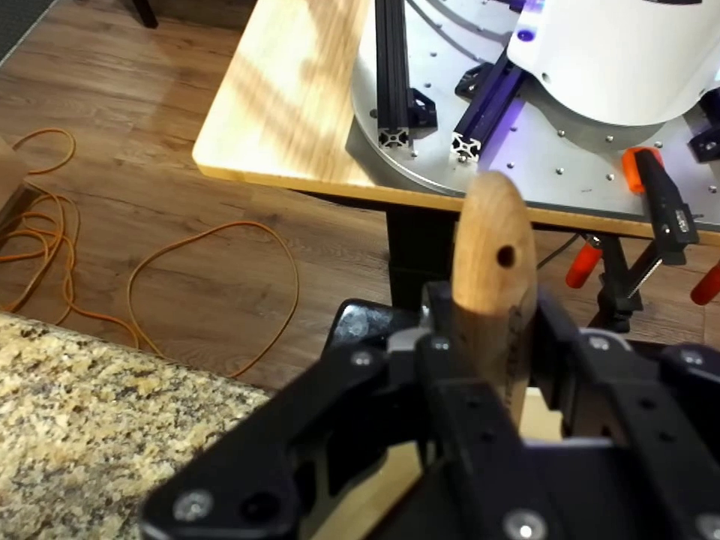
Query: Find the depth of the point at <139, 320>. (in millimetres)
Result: Somewhere near 1386 mm.
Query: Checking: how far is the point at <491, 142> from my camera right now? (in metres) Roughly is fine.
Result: Close to 0.45 m.
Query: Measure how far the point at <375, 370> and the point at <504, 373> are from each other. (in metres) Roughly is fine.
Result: Just about 0.06 m.
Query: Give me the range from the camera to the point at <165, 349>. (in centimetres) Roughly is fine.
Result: It's roughly 135 cm from the lens.
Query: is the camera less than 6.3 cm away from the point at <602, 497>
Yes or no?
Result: no
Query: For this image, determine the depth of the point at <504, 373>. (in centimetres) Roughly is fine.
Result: 16 cm.
